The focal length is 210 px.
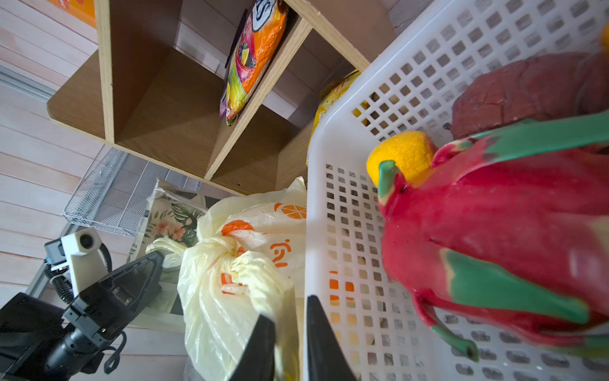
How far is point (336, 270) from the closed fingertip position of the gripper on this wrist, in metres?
0.09

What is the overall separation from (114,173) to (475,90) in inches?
33.80

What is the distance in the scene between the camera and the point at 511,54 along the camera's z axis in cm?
15.2

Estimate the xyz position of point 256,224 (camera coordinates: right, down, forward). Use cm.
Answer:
(-3.5, 3.7, 22.5)

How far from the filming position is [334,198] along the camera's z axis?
0.664 ft

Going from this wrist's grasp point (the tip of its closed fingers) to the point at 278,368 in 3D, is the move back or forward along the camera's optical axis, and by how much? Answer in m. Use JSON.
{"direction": "back", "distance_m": 0.023}

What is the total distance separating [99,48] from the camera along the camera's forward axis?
0.21 metres

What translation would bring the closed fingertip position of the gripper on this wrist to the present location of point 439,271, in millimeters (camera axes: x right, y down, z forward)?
(75, -11, 11)

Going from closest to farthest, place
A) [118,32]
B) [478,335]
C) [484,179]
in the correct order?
[484,179], [478,335], [118,32]

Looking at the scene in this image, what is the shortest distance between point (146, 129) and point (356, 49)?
353mm

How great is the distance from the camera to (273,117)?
1.866 ft

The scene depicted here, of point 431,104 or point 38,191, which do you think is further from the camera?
point 38,191

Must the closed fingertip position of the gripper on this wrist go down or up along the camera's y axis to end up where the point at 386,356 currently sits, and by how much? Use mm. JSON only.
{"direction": "down", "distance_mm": 67}

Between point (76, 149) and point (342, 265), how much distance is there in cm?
96.5

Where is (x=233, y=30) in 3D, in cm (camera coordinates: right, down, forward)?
(-13.1, -34.5, 50.1)

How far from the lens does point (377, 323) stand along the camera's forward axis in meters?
0.16

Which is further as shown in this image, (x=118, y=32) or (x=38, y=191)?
(x=38, y=191)

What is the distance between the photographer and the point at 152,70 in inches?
15.01

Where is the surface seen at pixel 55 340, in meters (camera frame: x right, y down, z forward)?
(-0.311, 0.191, 0.281)

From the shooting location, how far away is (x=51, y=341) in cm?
27.7

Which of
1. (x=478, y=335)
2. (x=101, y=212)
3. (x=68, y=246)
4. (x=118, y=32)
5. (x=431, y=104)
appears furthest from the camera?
(x=101, y=212)

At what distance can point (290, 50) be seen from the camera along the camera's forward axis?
7.80 inches

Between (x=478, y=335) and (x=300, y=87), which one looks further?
(x=300, y=87)

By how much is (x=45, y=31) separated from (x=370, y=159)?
34.95 inches

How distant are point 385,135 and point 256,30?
0.16m

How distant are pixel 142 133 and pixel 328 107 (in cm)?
31.7

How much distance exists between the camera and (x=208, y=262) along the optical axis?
19.1cm
